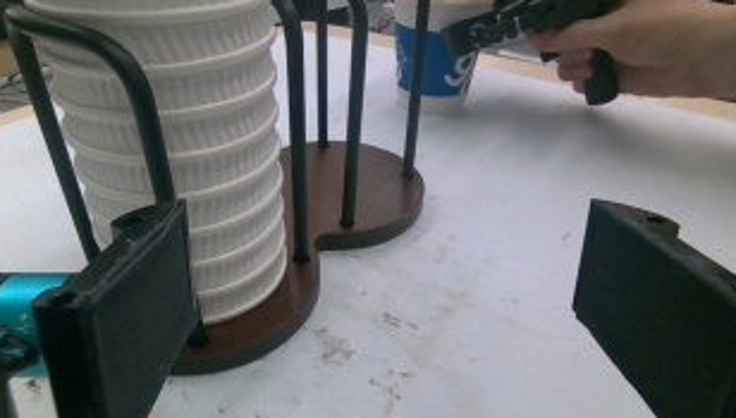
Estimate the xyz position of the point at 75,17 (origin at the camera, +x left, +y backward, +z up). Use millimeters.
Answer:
(82, -142, 54)

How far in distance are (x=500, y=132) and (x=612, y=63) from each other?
0.095 meters

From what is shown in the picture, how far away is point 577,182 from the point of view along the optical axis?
353mm

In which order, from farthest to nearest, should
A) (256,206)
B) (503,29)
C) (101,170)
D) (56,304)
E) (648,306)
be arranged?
(503,29) > (256,206) > (101,170) > (648,306) > (56,304)

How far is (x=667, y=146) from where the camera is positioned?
411mm

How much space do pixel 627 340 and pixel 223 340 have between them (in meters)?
0.153

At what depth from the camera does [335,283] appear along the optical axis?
251mm

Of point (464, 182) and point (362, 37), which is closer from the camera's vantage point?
point (362, 37)

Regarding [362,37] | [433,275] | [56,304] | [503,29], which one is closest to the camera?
[56,304]

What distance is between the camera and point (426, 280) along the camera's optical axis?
0.258 meters

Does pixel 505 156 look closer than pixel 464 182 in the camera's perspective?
No

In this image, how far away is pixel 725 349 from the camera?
71mm

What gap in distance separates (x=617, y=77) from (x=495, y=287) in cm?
24.1

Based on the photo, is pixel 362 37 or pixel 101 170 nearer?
pixel 101 170

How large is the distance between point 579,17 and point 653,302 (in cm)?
34.0

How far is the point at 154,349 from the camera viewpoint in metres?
0.084

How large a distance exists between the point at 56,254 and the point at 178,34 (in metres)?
0.169

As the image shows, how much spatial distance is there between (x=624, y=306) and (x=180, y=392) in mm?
163

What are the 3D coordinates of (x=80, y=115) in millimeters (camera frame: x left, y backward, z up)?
(92, -161, 30)

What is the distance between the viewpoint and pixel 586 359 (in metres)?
0.220

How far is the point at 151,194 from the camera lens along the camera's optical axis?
0.171 meters

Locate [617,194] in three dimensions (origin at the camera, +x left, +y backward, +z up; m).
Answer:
(-0.159, -0.341, 0.009)

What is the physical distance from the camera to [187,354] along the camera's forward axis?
0.194 metres
